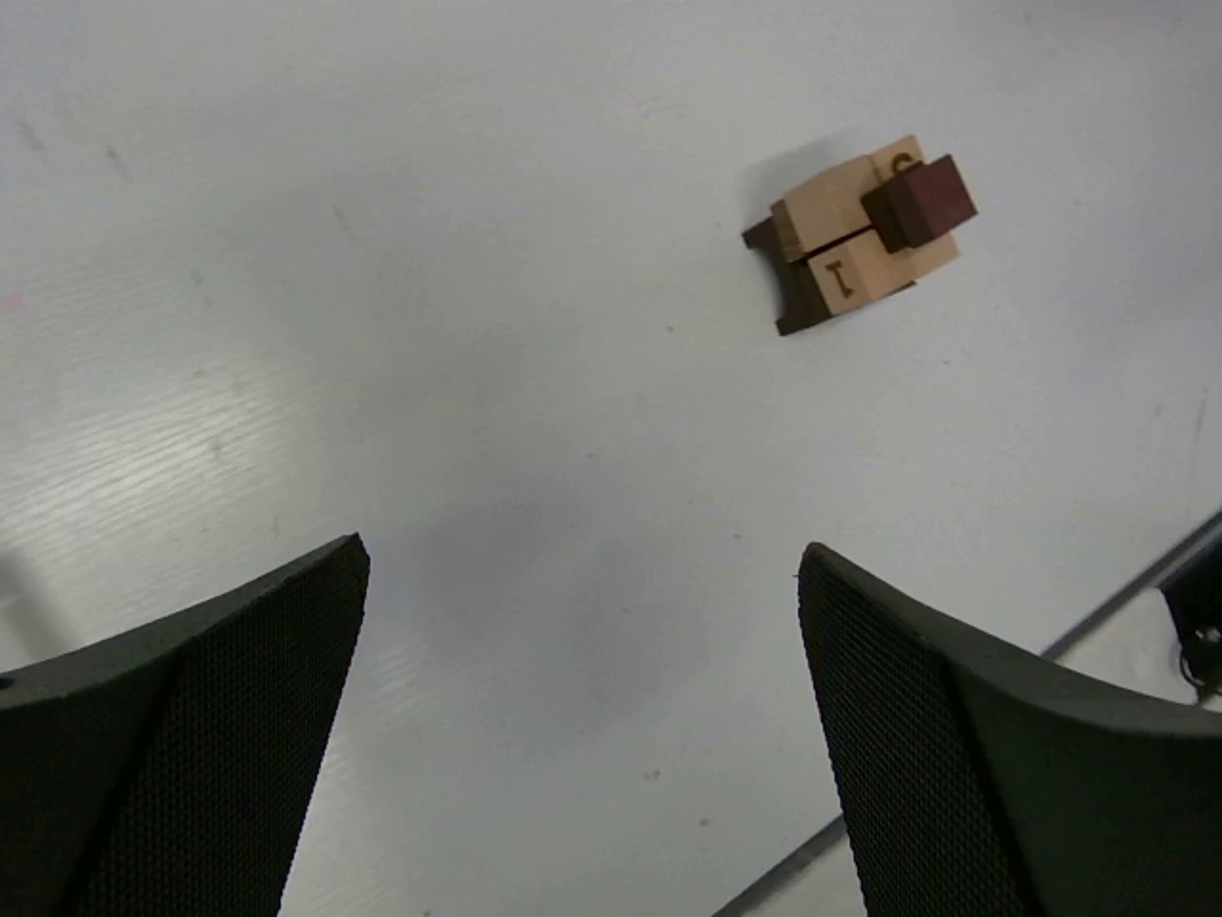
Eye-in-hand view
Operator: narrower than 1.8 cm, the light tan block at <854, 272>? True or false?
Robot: false
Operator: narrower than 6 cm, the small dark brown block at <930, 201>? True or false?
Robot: true
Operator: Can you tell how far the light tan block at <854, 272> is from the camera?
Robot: about 33.7 cm
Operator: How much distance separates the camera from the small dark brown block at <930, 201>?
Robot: about 31.7 cm
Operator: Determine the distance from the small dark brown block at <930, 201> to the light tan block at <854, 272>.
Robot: about 4.2 cm
